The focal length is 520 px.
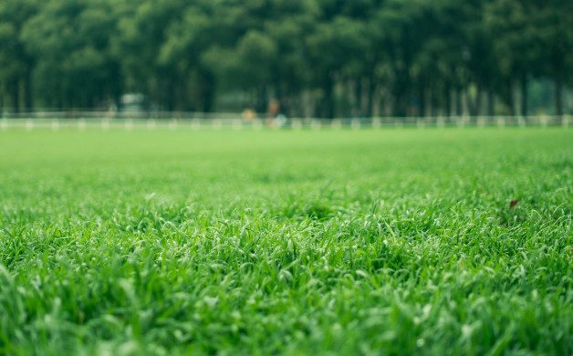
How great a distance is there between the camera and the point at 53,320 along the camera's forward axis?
1.74 m

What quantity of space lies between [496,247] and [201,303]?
1748 mm

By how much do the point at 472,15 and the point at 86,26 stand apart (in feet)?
146

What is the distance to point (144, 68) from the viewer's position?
2395 inches

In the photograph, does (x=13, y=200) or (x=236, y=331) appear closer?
(x=236, y=331)

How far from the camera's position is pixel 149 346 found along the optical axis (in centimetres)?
164

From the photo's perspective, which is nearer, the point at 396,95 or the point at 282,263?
the point at 282,263

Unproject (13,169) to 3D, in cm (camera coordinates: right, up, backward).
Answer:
(-633, 20, -1198)

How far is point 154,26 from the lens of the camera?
59.2 m

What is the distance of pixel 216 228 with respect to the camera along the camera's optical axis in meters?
3.08

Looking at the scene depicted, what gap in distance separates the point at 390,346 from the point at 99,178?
303 inches

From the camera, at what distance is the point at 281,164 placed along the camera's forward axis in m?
10.6

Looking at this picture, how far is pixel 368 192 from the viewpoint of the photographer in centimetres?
529

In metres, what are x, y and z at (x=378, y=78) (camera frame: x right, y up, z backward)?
(10.66, 11.61, -60.09)

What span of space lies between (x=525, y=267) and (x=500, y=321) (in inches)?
28.2

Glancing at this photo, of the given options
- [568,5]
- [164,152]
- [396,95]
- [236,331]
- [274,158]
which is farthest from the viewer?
[396,95]

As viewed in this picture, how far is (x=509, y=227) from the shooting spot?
131 inches

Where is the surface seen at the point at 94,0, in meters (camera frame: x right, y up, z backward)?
(-24.03, 22.21, -64.69)

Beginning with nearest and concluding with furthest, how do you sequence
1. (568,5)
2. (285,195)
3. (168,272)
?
(168,272)
(285,195)
(568,5)

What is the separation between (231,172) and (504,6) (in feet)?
160

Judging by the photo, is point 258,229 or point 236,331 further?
point 258,229

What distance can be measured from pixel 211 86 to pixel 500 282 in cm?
6386

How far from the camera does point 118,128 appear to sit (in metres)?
44.3
